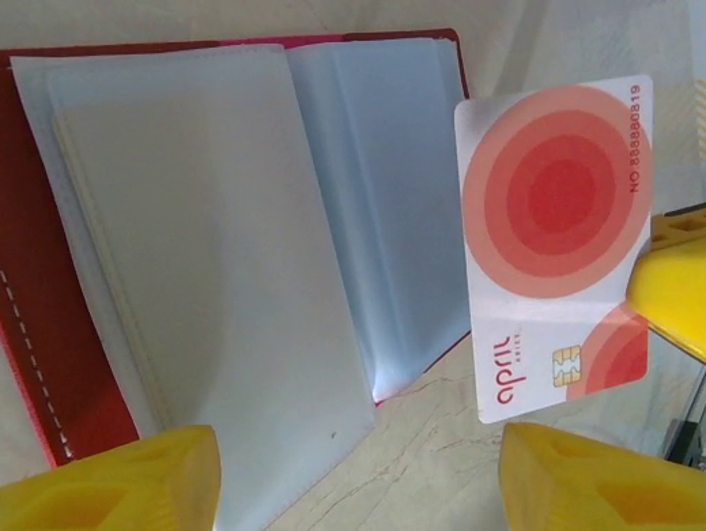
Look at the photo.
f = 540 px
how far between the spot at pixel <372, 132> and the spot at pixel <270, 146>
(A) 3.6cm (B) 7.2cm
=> (A)
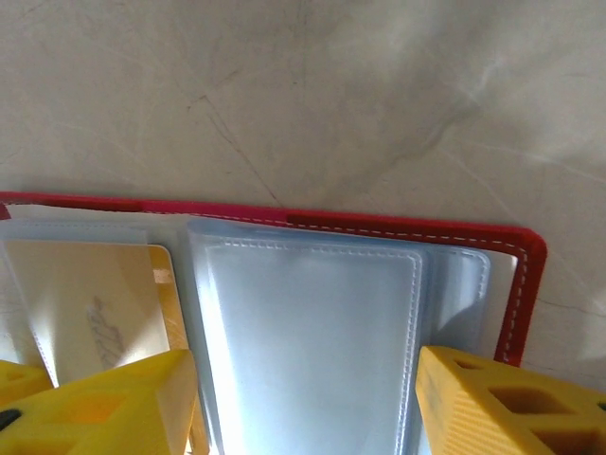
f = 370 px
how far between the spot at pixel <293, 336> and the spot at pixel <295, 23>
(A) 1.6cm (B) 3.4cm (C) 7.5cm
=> (C)
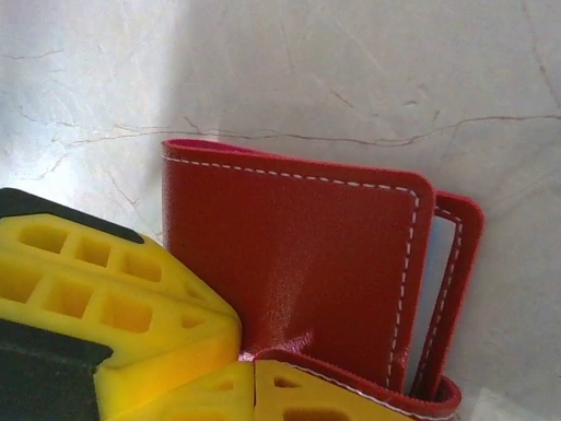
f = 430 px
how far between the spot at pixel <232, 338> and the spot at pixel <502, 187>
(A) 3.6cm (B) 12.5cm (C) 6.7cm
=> (C)
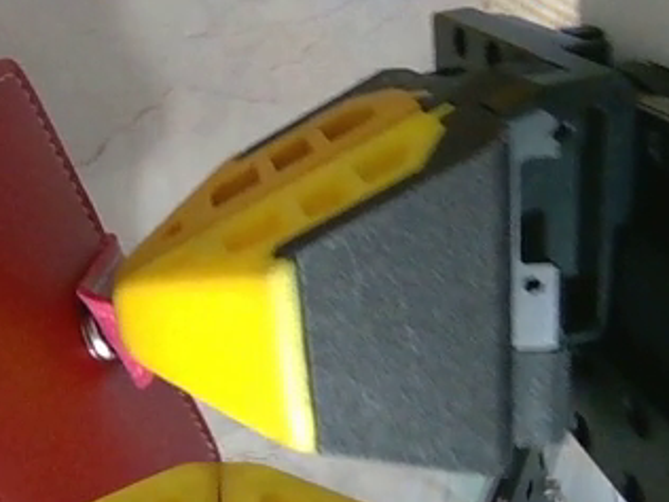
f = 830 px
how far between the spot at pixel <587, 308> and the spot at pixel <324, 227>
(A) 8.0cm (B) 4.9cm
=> (B)
